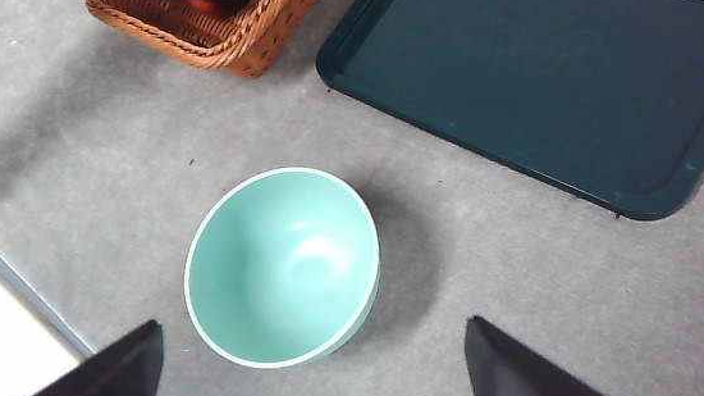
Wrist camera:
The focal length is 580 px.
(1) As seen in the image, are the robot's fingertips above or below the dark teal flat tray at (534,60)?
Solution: Below.
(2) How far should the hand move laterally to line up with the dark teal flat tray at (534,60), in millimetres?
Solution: 147 millimetres to the right.
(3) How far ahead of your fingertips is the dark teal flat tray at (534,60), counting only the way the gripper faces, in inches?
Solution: Approximately 11.3 inches.
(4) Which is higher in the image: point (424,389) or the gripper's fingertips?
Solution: The gripper's fingertips.
